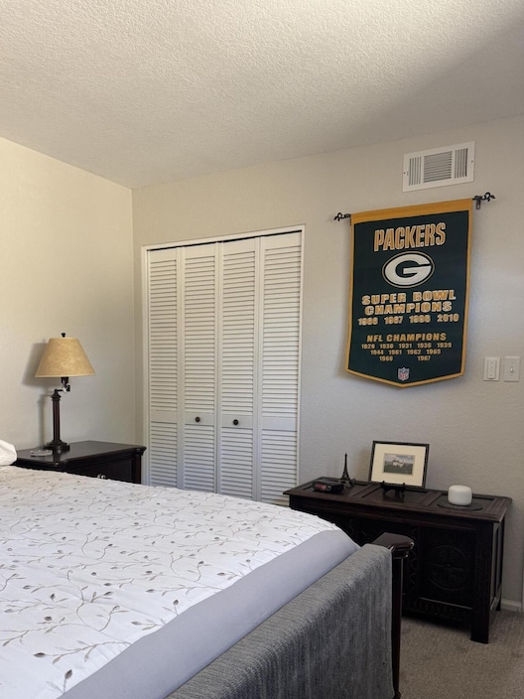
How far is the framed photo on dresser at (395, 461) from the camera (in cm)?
319.9
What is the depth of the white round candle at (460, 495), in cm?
280.1
